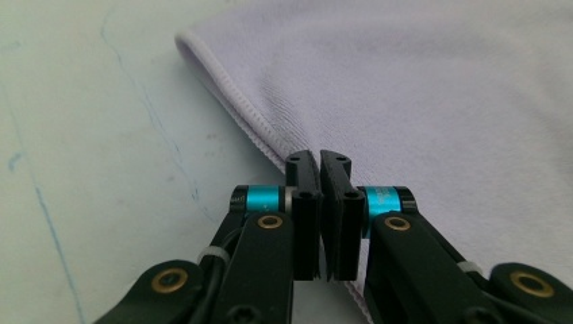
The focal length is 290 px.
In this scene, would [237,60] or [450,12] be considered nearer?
[237,60]

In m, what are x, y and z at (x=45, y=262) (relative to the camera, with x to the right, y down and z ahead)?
(-0.092, 0.038, 0.110)

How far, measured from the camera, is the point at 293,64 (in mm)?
162

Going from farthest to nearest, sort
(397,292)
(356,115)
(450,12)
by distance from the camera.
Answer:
1. (450,12)
2. (356,115)
3. (397,292)

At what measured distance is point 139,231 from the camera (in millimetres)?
118

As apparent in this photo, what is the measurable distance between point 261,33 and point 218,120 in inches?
2.47

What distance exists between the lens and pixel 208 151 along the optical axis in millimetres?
137

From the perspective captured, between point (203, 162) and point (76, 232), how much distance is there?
0.057 metres

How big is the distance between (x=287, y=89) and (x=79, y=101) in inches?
4.05

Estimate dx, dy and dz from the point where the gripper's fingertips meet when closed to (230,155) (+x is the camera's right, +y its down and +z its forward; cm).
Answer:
(-3.6, -1.0, 2.3)

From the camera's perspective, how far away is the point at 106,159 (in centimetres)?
13.1

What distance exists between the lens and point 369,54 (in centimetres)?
17.3

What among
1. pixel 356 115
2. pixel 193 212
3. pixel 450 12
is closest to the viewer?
pixel 193 212

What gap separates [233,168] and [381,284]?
83 mm

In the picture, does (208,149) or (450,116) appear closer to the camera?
(208,149)

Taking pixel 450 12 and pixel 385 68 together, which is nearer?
pixel 385 68

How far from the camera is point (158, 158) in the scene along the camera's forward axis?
0.133 m

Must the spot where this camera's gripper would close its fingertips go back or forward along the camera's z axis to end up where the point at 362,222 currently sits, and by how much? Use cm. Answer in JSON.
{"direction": "back", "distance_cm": 3.4}

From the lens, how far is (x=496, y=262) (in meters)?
0.121

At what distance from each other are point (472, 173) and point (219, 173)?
0.400 feet

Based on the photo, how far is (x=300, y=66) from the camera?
0.162 m

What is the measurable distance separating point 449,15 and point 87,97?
223mm

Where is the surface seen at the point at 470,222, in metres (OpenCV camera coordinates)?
(0.083, 0.027, 0.132)

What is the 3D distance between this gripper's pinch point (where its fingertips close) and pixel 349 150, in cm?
2.9

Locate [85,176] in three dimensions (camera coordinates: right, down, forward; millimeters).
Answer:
(-88, 6, 127)

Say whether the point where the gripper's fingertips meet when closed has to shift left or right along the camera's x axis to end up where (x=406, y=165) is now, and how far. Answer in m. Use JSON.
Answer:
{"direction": "right", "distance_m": 0.048}

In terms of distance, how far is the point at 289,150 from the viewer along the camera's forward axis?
11.6cm
